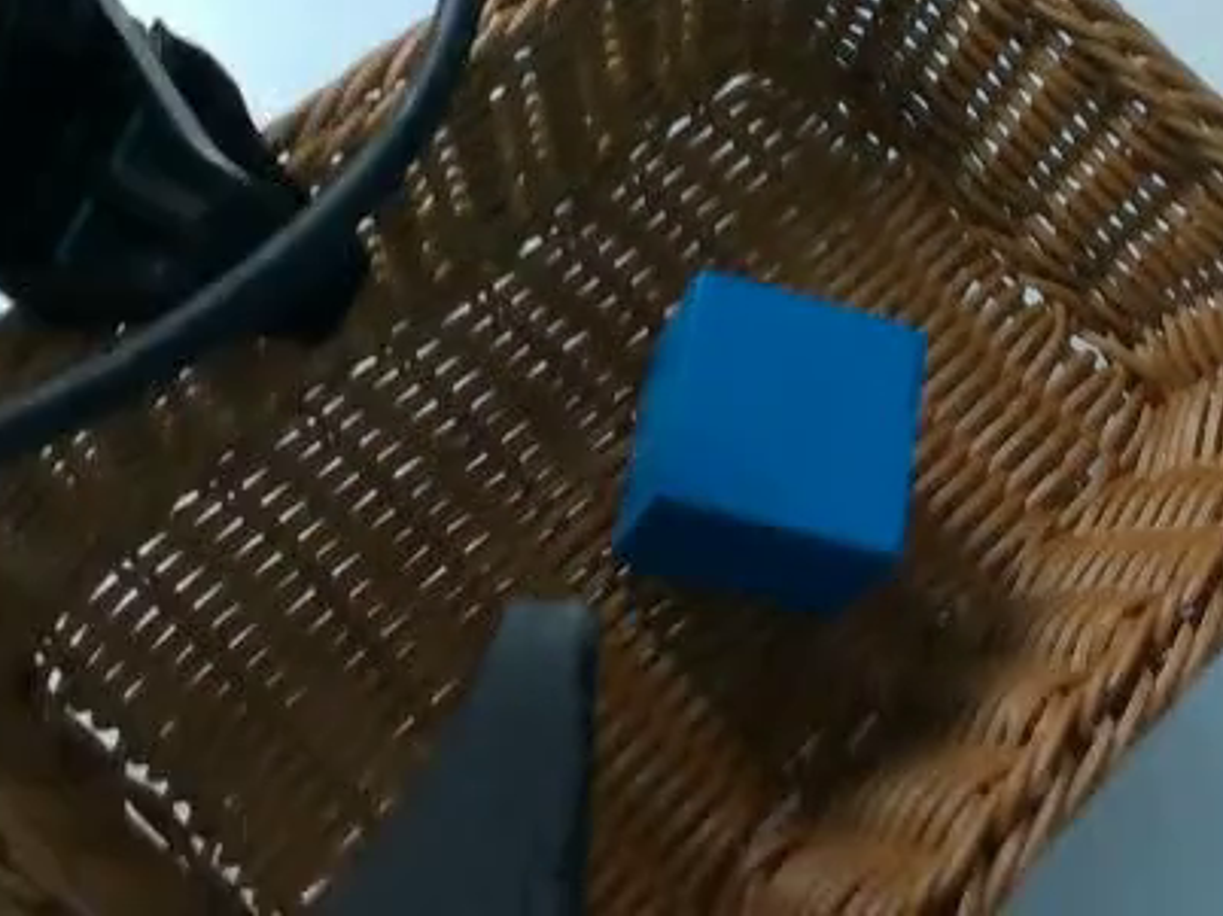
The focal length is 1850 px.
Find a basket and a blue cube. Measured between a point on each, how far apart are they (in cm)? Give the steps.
Basket: at (138, 671), depth ≈ 44.4 cm
Blue cube: at (765, 491), depth ≈ 40.4 cm
Gap across the image ≈ 15.3 cm
Depth gap = 44.4 − 40.4 = 4.0 cm
Straight-line distance = √(gap across the image² + depth gap²) = √(15.3² + 4.0²) = 15.8 cm
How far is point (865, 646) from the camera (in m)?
0.46
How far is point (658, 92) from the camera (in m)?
0.51
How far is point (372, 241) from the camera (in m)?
0.46
